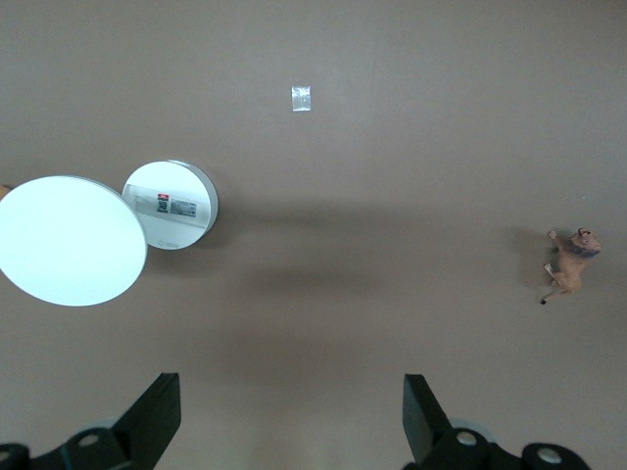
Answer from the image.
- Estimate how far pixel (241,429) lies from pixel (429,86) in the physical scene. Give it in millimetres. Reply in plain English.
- distance from pixel (429,86) to pixel (241,429) is roughly 594 mm
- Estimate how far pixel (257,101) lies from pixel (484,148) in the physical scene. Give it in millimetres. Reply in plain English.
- distance from pixel (484,148) to pixel (257,101) is roughly 309 mm
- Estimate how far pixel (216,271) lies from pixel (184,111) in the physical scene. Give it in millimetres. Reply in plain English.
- distance from pixel (184,111) to pixel (216,271) is roughly 225 mm
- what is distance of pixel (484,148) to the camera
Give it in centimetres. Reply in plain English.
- Pixel (484,148) sits 50.9 cm from the camera.
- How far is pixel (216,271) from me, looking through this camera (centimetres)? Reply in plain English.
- The camera is separated from pixel (216,271) by 55.3 cm.
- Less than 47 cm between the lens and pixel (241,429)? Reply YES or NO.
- NO.
